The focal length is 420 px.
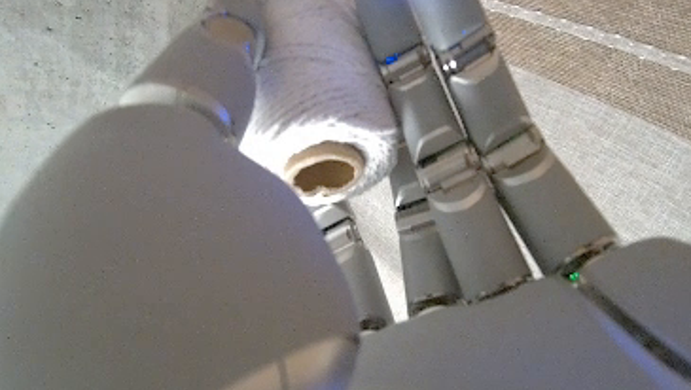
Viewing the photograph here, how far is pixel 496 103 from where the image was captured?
0.108 m

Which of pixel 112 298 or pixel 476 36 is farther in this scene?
pixel 476 36

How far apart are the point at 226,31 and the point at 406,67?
4.9 cm

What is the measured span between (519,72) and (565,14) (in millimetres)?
72

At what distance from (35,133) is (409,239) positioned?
103.3 centimetres

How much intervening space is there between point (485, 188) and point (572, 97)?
42.0cm

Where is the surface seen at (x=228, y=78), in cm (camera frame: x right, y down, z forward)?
(-2.5, -2.3, 9.0)

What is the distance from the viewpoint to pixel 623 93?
1.375 feet

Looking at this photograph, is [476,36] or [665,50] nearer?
[476,36]

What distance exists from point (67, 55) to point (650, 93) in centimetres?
99.3

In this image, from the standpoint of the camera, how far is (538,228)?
9.8cm

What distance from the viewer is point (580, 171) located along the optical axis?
45.4cm

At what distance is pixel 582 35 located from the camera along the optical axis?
44.6 centimetres

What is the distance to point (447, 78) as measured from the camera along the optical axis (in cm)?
11.4

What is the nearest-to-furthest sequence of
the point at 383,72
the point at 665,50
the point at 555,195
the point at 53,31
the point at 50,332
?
1. the point at 50,332
2. the point at 555,195
3. the point at 383,72
4. the point at 665,50
5. the point at 53,31

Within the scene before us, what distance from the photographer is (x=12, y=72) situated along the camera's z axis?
832 millimetres

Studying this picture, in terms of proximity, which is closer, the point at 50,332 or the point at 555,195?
the point at 50,332

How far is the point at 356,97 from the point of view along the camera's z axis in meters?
0.114

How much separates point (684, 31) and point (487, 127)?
0.403m

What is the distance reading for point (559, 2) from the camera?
463 mm

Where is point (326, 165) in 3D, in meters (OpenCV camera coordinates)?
(-0.005, -0.008, 0.124)

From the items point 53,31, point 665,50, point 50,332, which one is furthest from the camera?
point 53,31

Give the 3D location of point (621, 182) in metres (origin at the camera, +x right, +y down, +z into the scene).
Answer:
(0.282, -0.011, 0.424)
